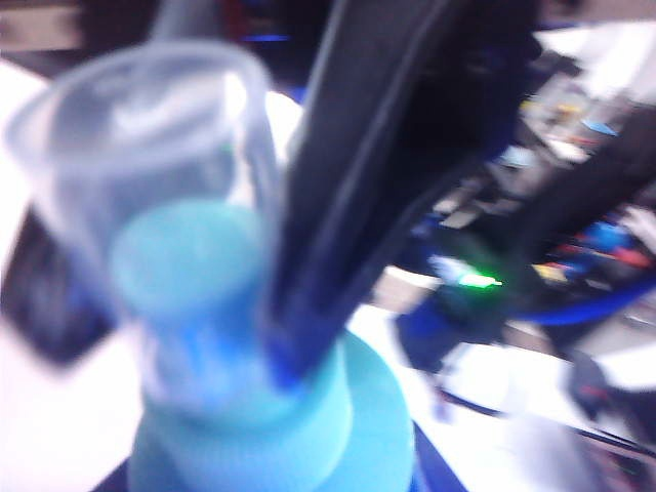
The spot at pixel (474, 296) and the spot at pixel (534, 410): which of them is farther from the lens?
spot at pixel (534, 410)
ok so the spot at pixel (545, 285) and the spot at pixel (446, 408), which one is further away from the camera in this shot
spot at pixel (446, 408)
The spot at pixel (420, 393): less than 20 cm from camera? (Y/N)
N
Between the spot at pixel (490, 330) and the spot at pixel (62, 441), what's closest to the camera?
spot at pixel (62, 441)
